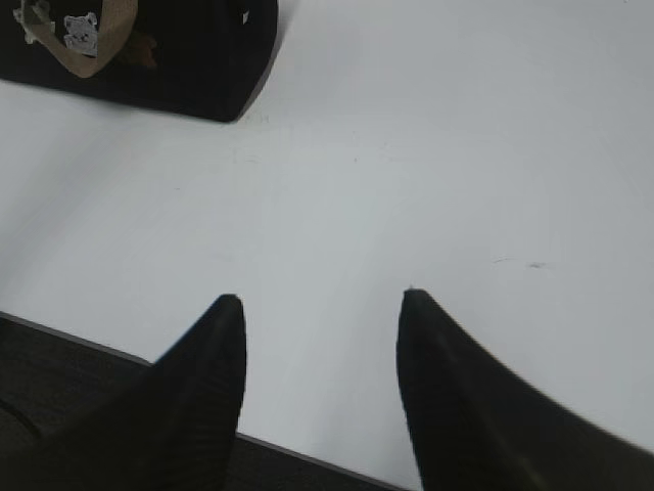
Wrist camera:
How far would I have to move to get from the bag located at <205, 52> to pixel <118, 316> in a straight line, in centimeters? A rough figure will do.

From the bag located at <205, 52> to pixel <118, 316> it is 21 centimetres.

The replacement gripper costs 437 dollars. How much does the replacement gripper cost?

The replacement gripper costs 437 dollars.

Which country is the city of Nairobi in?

Nairobi is in Kenya.

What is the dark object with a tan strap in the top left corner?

It looks like a black bag with a tan handle, only partly in view.

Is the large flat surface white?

Yes, the large flat surface is white, with a few small dark marks.

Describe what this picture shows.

Two dark gripper fingers reach over a mostly empty white surface, with part of a black item with a tan strap at the top left and a dark area below the surface's edge.

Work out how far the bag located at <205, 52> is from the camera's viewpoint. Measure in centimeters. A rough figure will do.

Along the camera's viewing axis, the bag located at <205, 52> is 40 centimetres out.

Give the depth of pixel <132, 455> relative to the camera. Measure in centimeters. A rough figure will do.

The estimated depth of pixel <132, 455> from the camera is 6 centimetres.

